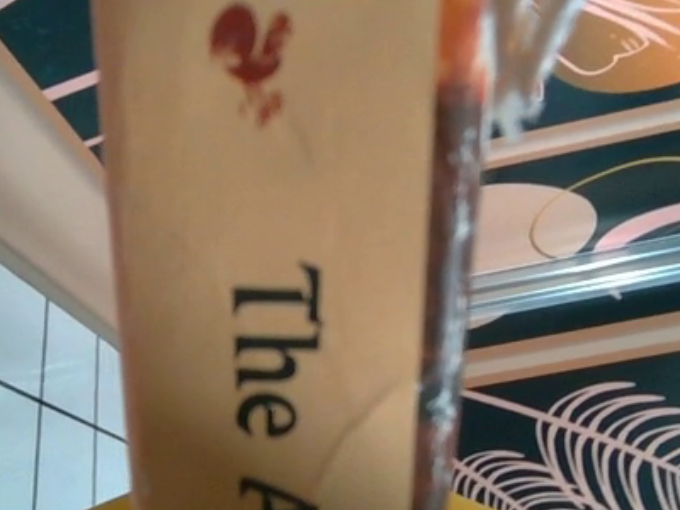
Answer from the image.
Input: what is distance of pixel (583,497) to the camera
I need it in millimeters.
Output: 697
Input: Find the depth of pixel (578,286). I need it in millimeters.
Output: 775
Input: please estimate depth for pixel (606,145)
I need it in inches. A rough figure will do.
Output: 23
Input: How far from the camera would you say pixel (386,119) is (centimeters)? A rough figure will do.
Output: 5
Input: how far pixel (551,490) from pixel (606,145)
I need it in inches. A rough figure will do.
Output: 14
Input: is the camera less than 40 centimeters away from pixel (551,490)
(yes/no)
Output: No
